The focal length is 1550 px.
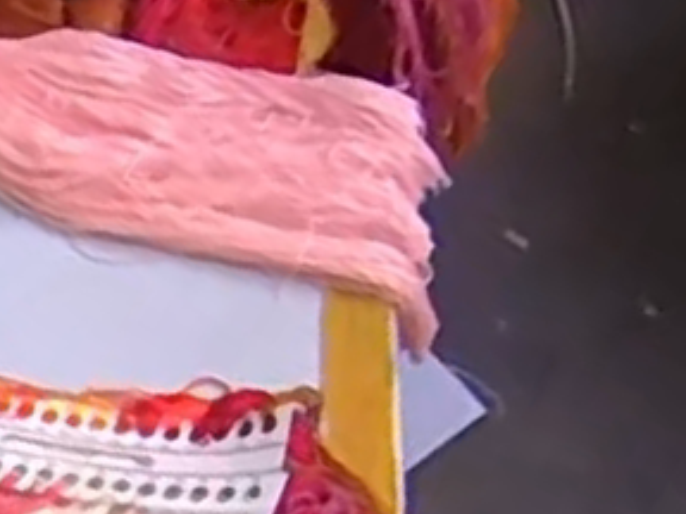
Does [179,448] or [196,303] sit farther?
[196,303]

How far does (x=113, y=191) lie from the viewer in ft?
2.980

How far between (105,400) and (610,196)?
4.163ft

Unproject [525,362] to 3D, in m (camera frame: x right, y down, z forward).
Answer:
(0.208, 0.121, 1.815)

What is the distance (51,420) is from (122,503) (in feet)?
0.267

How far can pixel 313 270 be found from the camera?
91.2 cm

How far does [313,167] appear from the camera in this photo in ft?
3.082

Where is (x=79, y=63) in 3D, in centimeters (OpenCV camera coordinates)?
(-16.3, -12.0, 94.6)

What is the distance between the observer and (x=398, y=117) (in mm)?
972

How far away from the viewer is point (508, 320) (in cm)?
181.5

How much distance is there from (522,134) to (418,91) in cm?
92.1

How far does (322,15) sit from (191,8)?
8.4cm

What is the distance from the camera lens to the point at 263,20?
98.6 cm

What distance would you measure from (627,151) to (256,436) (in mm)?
1318

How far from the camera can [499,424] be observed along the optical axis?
1.727 m

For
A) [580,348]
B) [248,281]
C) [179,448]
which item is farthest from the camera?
[580,348]

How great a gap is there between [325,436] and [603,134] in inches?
48.86

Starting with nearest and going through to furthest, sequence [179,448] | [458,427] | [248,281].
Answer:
[179,448]
[248,281]
[458,427]

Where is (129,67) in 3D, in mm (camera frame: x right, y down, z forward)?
(-132, -118, 953)

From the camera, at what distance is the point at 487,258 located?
72.28 inches

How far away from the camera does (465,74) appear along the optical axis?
1039mm

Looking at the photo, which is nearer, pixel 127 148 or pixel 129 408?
pixel 129 408

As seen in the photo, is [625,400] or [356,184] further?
[625,400]
